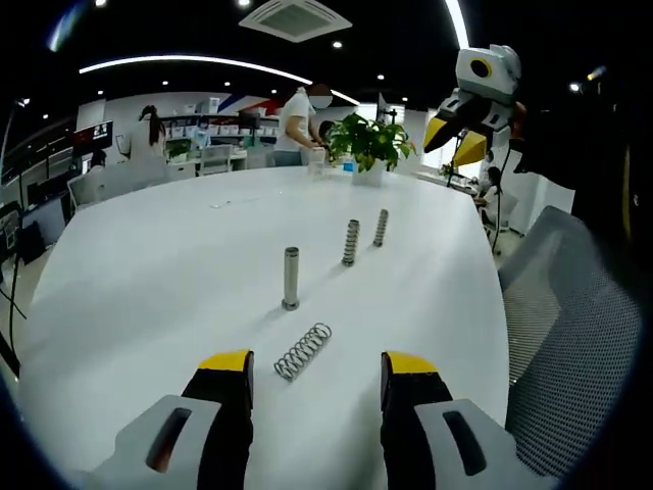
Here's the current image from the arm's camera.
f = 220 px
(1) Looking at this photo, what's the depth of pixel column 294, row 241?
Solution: Approx. 324 mm.
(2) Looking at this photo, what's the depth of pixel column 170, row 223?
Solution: Approx. 355 mm.
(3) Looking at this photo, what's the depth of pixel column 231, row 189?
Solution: Approx. 649 mm.
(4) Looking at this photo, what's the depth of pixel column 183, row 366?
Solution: Approx. 118 mm.
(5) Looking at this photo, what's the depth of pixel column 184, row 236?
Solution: Approx. 308 mm.
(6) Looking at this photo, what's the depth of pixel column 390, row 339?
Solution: Approx. 168 mm.
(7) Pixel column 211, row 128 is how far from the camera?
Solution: Approx. 4314 mm.
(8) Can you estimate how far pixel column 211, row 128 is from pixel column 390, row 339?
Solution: Approx. 6004 mm.
